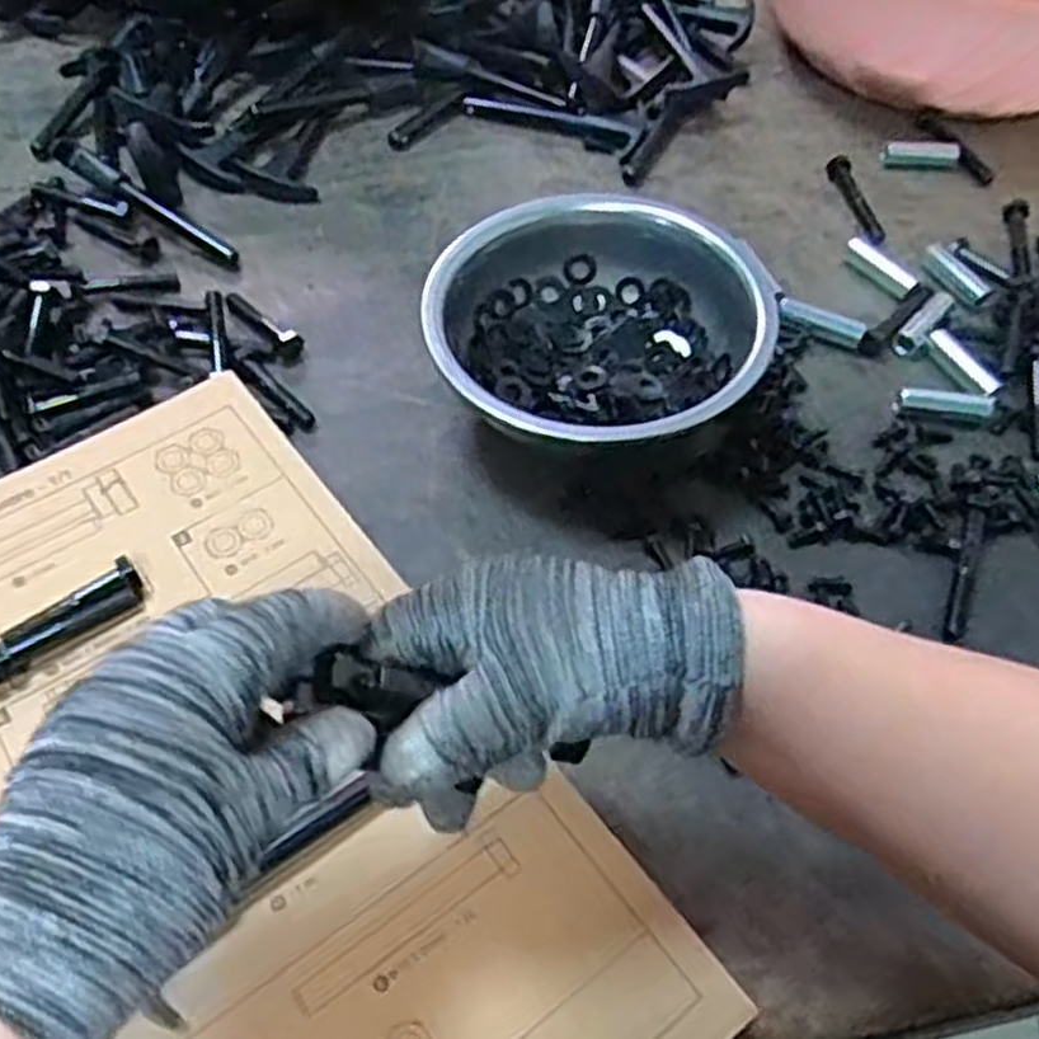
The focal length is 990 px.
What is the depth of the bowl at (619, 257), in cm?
51.6
